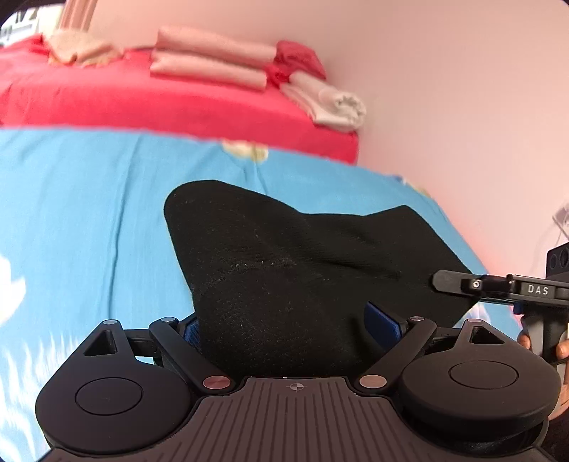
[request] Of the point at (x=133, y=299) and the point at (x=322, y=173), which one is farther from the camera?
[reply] point at (x=322, y=173)
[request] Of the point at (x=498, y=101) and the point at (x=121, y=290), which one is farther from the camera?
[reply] point at (x=498, y=101)
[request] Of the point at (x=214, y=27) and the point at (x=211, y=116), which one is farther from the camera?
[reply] point at (x=214, y=27)
